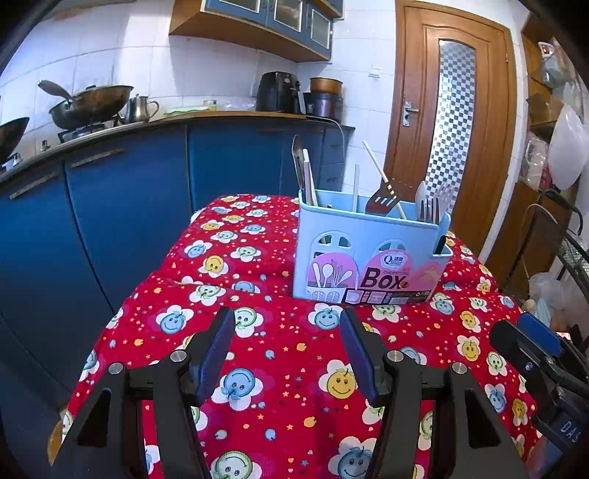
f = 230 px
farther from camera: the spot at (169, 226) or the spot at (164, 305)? spot at (169, 226)
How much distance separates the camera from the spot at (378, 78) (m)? 1.118
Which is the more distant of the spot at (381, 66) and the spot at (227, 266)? spot at (381, 66)
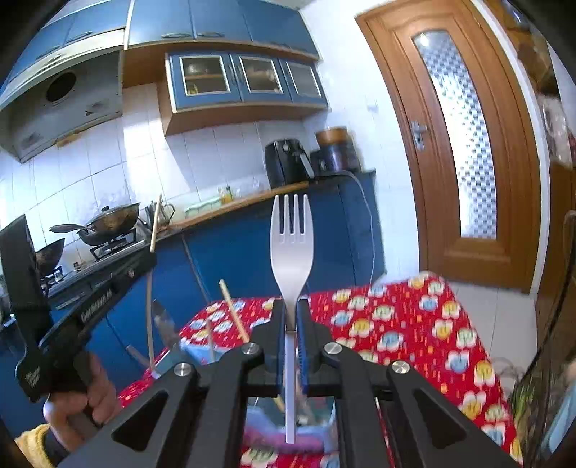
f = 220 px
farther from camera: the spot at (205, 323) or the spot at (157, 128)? spot at (157, 128)
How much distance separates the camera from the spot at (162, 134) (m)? 0.991
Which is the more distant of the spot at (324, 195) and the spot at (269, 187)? spot at (269, 187)
